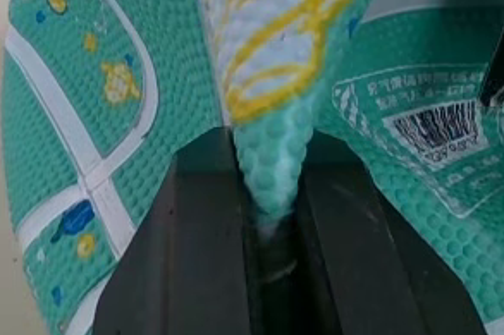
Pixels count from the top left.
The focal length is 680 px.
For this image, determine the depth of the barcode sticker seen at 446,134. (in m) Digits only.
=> 0.143
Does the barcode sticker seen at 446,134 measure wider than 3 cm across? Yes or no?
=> no
